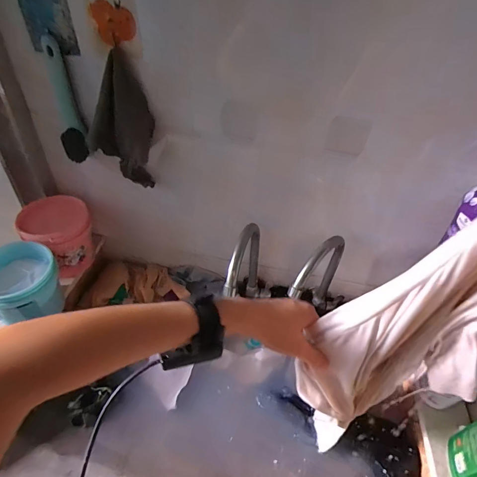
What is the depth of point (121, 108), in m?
0.514
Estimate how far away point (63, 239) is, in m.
0.591
